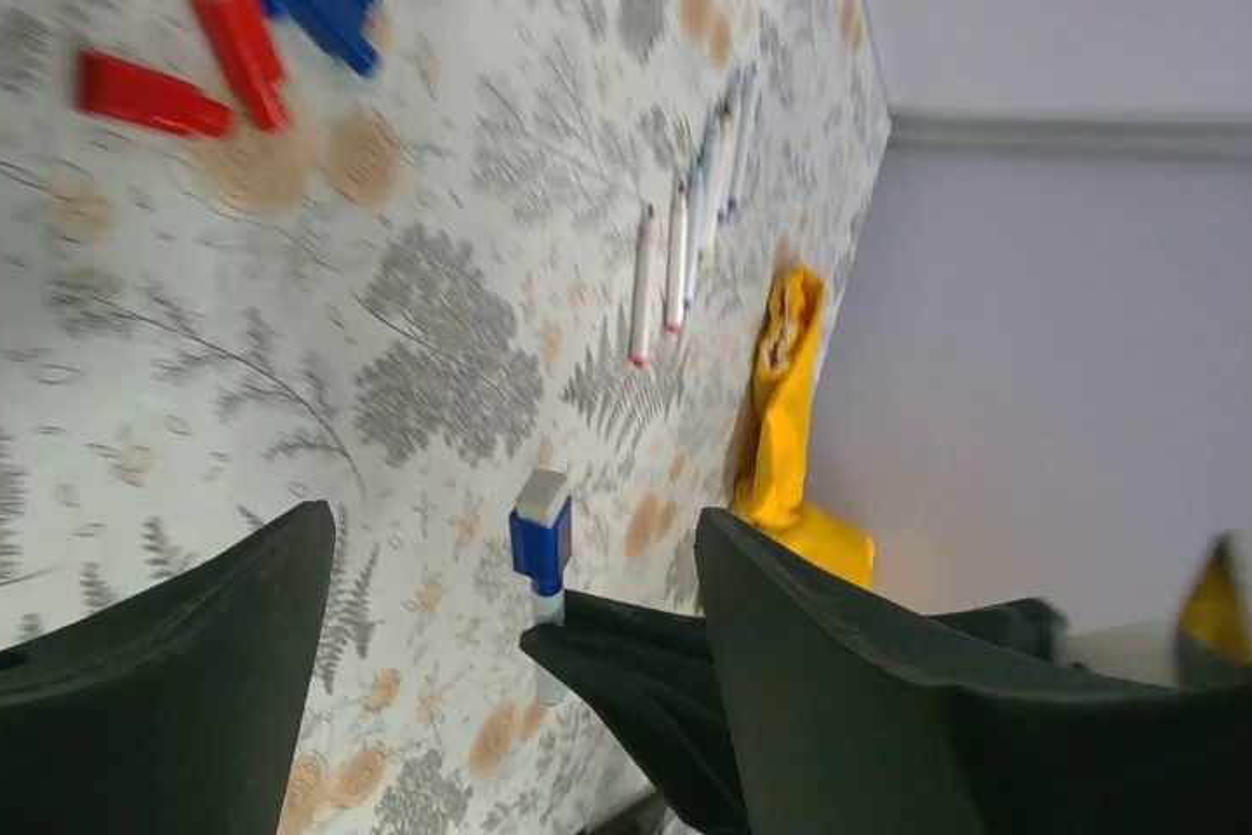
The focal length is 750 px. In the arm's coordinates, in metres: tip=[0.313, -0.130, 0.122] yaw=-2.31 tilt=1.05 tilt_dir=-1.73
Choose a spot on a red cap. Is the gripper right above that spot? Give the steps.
Red cap: at (133, 94)
Where the gripper would land: (184, 406)
Gap right in the picture ≈ -0.007 m
Gap up in the picture ≈ 0.080 m
Picture right, in the arm's axes = (cos(yaw), sin(yaw)) = (cos(-2.31), sin(-2.31)) = (-0.674, -0.739)
Picture up, in the arm's axes = (-sin(yaw), cos(yaw)) = (0.739, -0.674)
Move = gap right × picture right + gap up × picture up = -0.007 × (-0.674, -0.739) + 0.080 × (0.739, -0.674) = (0.064, -0.049) m
Goal = tip + move = (0.313, -0.130) + (0.064, -0.049) = (0.377, -0.179) m
Distance to move = √(0.064² + (-0.049)²) = 0.081 m
Lined up (within 0.02 m)? 0.081 ≥ 0.02, so no
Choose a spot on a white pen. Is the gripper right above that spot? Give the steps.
White pen: at (651, 270)
Where the gripper would land: (184, 406)
Gap right in the picture ≈ 0.272 m
Gap up in the picture ≈ 0.002 m
Picture right, in the arm's axes = (cos(yaw), sin(yaw)) = (cos(-2.31), sin(-2.31)) = (-0.674, -0.739)
Picture up, in the arm's axes = (-sin(yaw), cos(yaw)) = (0.739, -0.674)
Move = gap right × picture right + gap up × picture up = 0.272 × (-0.674, -0.739) + 0.002 × (0.739, -0.674) = (-0.182, -0.202) m
Goal = tip + move = (0.313, -0.130) + (-0.182, -0.202) = (0.131, -0.332) m
Distance to move = √((-0.182)² + (-0.202)²) = 0.272 m
Lined up (within 0.02 m)? 0.272 ≥ 0.02, so no
